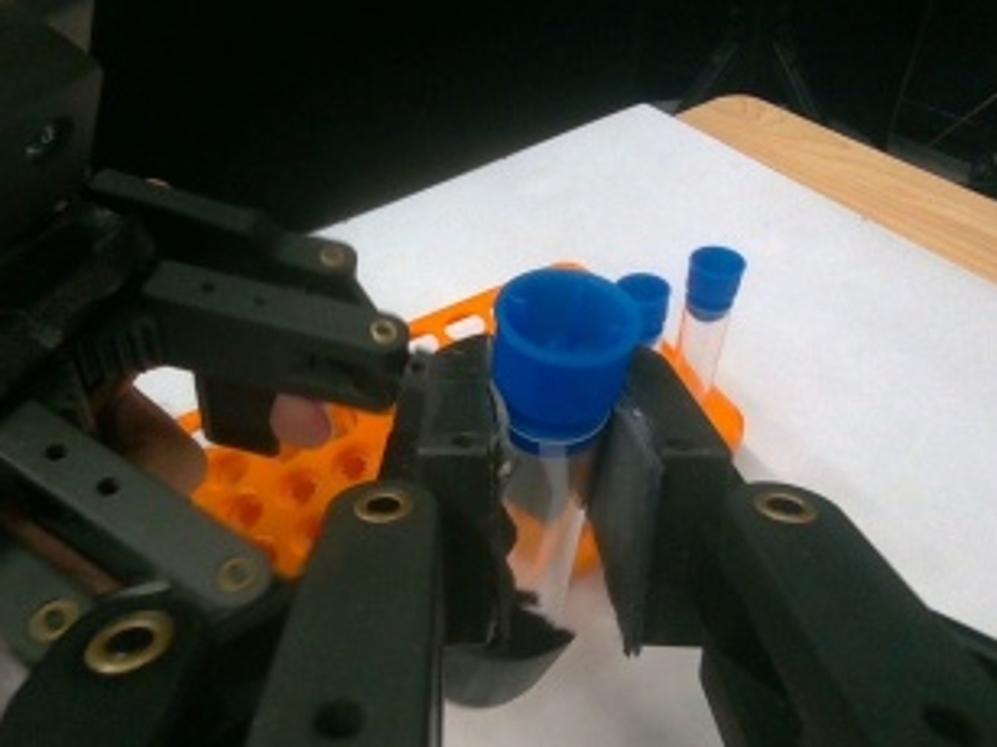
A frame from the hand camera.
Compared to the blue cap at [566, 332], does the blue-capped test tube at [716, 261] lie to the left or the right in this wrist-camera image? right
Which is true of the blue cap at [566, 332] compared with the blue-capped test tube: it is farther from the camera, or it is closer to the camera? closer
I'm curious, is the blue cap at [566, 332] narrower than 1 inch? Return a boolean. true
